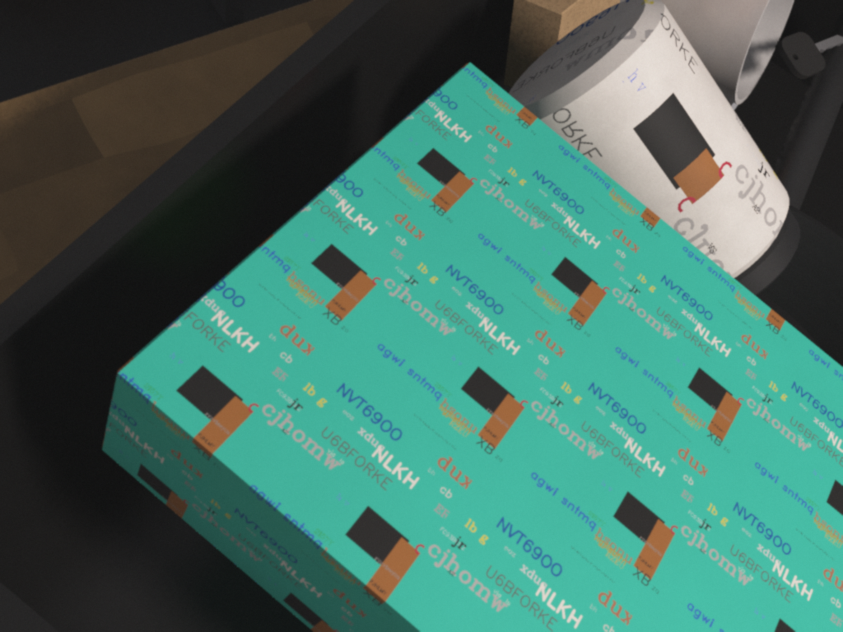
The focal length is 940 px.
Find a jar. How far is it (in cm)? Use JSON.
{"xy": [665, 136], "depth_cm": 40.4}
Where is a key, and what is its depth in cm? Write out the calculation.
Pixel: (805, 53)
Edge pixels: (806, 34), (821, 70)
Apparent span = sqrt((821 - 806)**2 + (70 - 34)**2) = 39 px
Actual span ~ 2.4 cm
Distance = focal length * actual span / apparent span = 940 * 2.4 / 39 = 57.8 cm
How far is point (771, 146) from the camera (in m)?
0.643
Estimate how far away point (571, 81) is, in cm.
39.9
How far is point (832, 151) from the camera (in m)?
0.652
